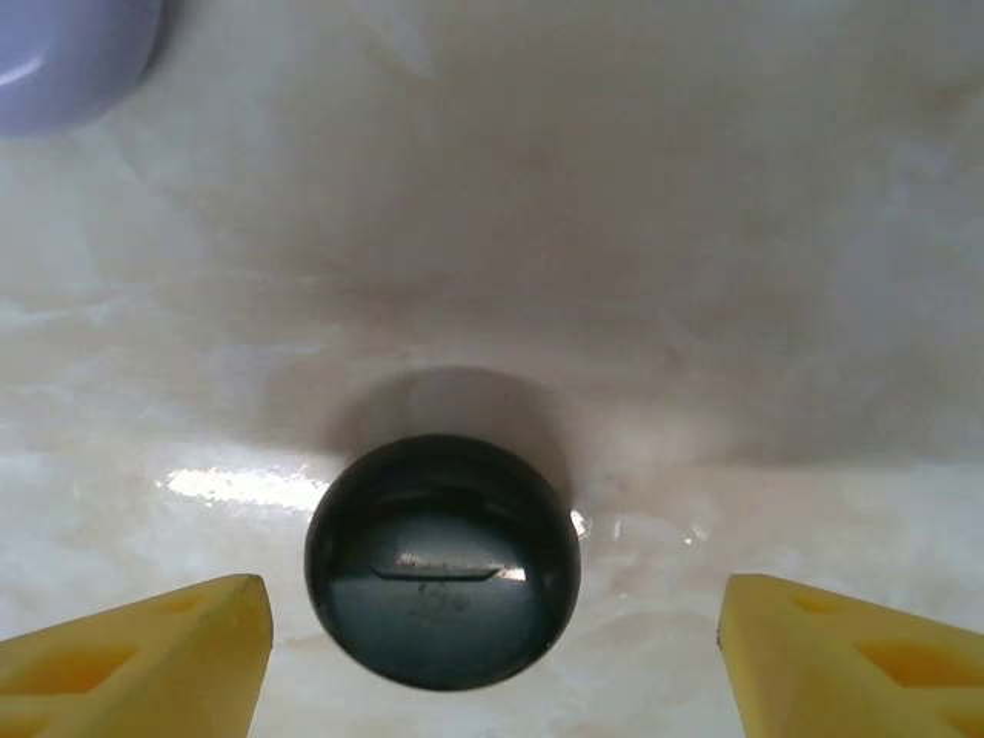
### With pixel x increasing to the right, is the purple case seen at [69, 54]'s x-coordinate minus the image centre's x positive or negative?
negative

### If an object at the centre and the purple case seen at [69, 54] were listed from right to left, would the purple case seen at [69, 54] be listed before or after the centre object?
after

